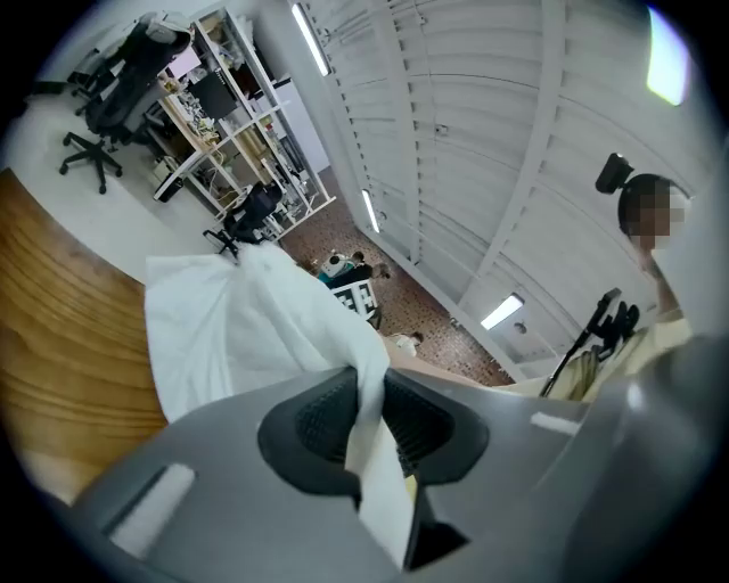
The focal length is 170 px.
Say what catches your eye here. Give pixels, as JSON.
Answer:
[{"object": "pillowcase", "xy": [251, 325]}]

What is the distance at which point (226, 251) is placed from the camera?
184.7 cm
